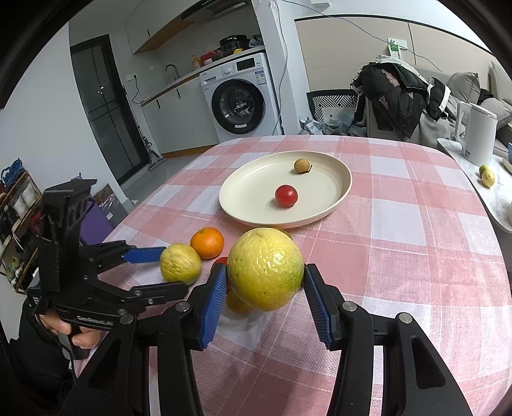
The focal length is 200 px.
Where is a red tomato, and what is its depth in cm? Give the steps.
Position in the image: (286, 196)
Opposite edges: (278, 187), (294, 204)
Size in the image = √((294 - 278)² + (204 - 187)²) = 23 px
Physical size ≈ 3.0 cm
Distance from the camera = focal length × physical size / size in the image = 200 × 3.0 / 23 = 26.1 cm
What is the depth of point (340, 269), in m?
0.18
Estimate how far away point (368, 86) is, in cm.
75.3
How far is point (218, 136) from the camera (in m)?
1.61
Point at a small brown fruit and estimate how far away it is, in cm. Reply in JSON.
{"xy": [301, 166], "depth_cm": 31.4}
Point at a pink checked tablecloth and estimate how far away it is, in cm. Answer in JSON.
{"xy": [400, 224], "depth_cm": 20.2}
